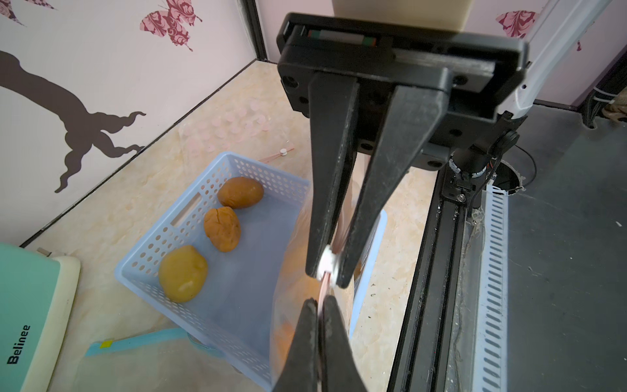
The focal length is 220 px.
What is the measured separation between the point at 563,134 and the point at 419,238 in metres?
0.461

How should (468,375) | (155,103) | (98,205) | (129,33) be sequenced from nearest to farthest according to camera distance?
(468,375)
(98,205)
(129,33)
(155,103)

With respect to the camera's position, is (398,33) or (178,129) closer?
(398,33)

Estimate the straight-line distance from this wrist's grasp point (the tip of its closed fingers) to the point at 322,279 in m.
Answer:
0.013

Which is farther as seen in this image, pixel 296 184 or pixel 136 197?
pixel 136 197

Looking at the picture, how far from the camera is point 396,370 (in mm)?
300

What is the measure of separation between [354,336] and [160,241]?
0.339 meters

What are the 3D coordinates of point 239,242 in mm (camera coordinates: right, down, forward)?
(-145, 97, 412)

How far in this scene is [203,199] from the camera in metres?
0.422

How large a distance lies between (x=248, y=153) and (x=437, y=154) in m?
0.496

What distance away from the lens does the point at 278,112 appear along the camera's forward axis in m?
0.643

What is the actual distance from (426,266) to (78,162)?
2.536 feet

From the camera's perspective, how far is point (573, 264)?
1.170 feet

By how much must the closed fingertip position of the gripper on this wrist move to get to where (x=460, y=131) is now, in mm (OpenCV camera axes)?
(73, -77, 15)

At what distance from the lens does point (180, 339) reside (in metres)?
0.332

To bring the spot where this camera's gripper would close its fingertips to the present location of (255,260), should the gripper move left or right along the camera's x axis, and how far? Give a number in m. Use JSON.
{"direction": "left", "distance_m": 0.109}

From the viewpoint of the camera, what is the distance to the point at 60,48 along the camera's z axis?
0.442 m

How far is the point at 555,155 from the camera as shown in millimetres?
484

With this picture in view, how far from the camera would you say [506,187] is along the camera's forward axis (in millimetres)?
445

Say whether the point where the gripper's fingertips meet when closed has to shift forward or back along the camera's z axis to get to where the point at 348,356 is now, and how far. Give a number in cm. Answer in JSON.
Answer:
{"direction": "back", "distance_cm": 3.0}

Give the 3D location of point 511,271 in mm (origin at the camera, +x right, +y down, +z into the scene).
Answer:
(317, 128, 357)

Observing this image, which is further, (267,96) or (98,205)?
(267,96)

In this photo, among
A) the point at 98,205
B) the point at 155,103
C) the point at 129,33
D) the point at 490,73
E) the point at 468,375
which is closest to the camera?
the point at 490,73

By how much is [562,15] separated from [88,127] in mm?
872

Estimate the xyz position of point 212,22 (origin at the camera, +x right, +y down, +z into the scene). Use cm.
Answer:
(-34.2, -50.7, 71.8)

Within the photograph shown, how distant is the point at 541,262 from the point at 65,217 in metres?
0.921

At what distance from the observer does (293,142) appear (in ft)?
1.862
